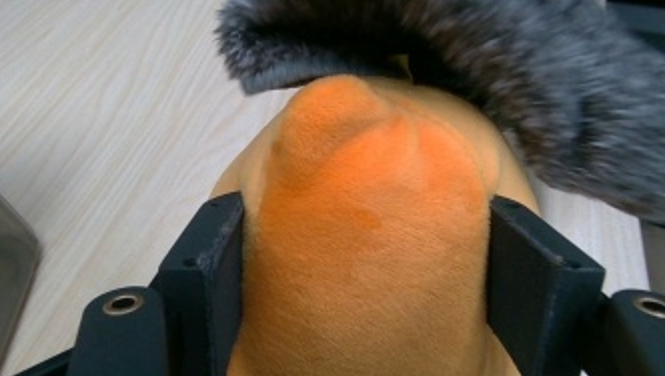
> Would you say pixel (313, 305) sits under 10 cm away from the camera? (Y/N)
Y
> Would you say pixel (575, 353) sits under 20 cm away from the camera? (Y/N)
Y
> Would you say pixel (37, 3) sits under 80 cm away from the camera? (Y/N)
Y
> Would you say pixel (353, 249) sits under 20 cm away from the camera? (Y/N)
Y
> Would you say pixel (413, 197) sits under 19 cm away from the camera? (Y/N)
Y
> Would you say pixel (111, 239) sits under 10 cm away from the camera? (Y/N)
N
